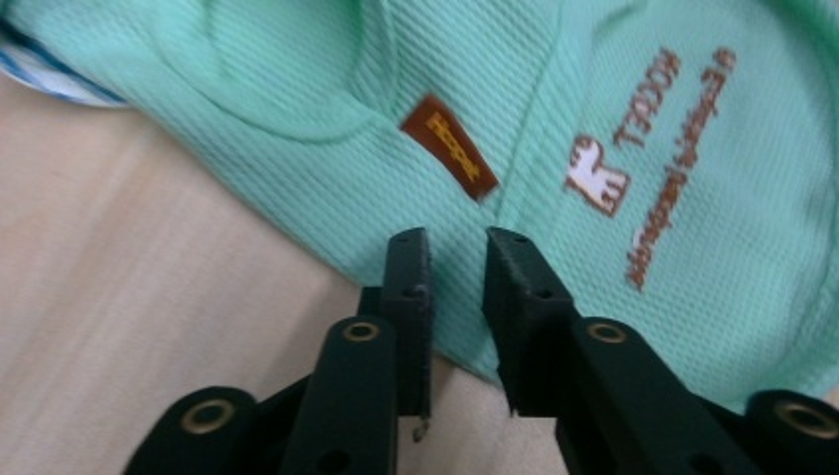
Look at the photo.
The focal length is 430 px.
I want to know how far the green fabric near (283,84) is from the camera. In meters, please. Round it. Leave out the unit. 0.10
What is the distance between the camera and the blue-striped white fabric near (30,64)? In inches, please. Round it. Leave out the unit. 4
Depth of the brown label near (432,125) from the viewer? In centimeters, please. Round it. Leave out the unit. 10
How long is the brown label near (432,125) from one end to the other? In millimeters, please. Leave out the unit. 25
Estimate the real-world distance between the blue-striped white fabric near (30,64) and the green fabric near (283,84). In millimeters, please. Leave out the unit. 56
